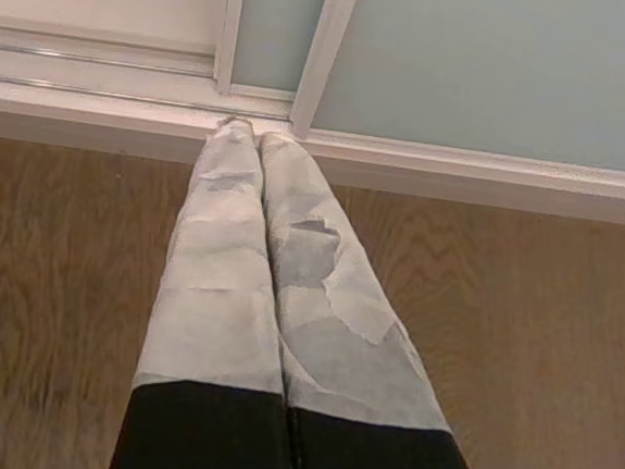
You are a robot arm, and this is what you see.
what's the real distance the spot at pixel (x=620, y=100) to the spot at pixel (x=9, y=404)
[cm] Just the number.

64.6

Camera distance of the spot at pixel (x=52, y=416) (cm)? Just the number.

66.4

What's the length of the vector from the spot at pixel (x=138, y=286) to the spot at pixel (x=536, y=96) (cm)? Just the number.

43.2

